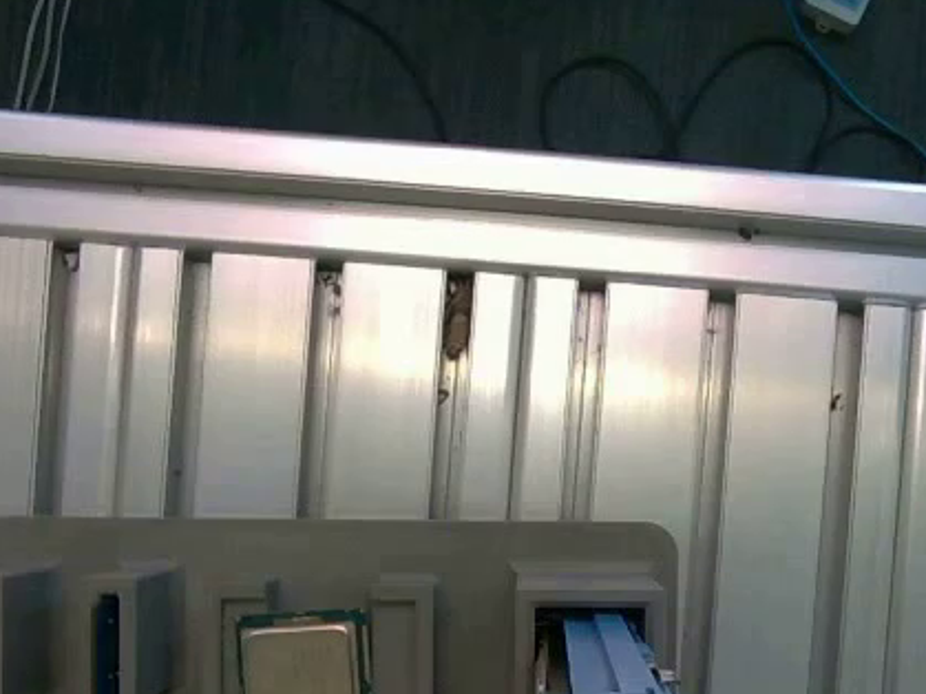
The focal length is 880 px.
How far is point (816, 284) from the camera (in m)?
0.27
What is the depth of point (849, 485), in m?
0.27
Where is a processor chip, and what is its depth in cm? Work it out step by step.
Pixel: (299, 659)
Edges: (242, 680), (365, 672)
Size in pixels = sqrt((365 - 242)^2 + (680 - 672)^2) = 123 px
Real size: about 3.4 cm
Depth = focal length * real size / size in pixels = 880 * 3.4 / 123 = 24.3 cm
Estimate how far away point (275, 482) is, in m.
0.26
